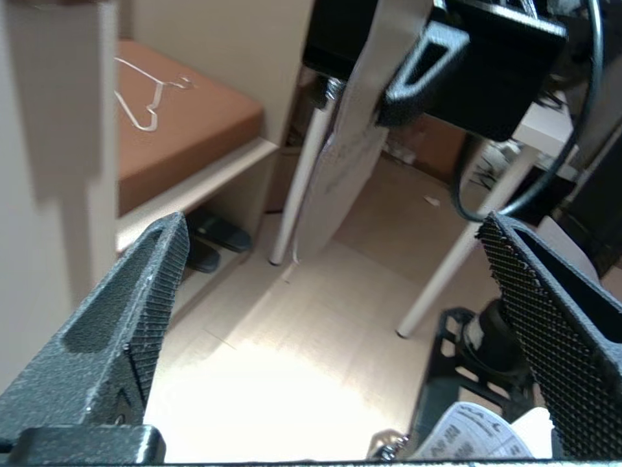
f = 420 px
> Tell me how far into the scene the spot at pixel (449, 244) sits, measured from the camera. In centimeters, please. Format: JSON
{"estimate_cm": 178.0}
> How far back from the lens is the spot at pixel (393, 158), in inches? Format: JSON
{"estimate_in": 84.0}
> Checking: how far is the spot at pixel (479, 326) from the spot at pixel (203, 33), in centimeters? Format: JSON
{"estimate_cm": 92.9}
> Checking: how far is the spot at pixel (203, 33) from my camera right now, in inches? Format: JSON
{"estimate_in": 41.2}
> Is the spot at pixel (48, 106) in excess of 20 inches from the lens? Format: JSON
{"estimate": false}
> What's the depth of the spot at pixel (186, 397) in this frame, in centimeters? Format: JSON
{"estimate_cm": 97.2}
